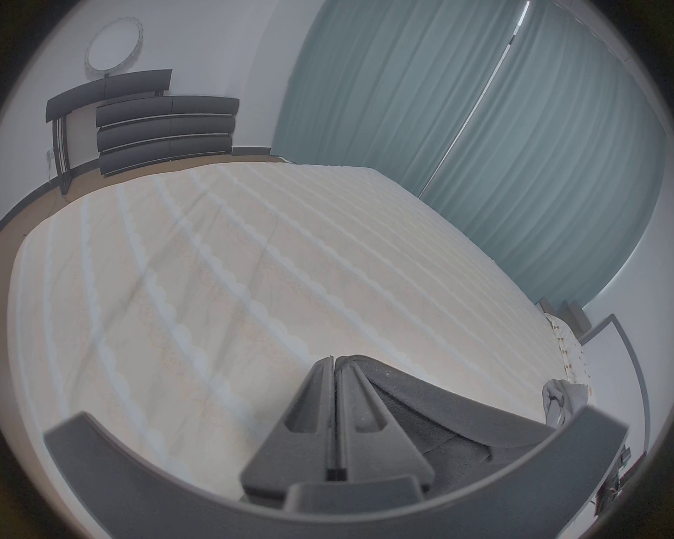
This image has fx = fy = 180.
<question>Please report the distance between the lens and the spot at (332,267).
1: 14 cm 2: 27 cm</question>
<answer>2</answer>
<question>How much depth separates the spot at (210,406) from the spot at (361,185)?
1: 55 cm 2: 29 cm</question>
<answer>1</answer>
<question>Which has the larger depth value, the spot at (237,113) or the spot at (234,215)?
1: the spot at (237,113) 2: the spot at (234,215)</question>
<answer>1</answer>
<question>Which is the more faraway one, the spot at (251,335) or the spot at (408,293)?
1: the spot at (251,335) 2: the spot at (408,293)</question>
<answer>2</answer>
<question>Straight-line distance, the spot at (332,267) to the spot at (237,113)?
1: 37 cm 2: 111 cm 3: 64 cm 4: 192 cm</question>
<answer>4</answer>
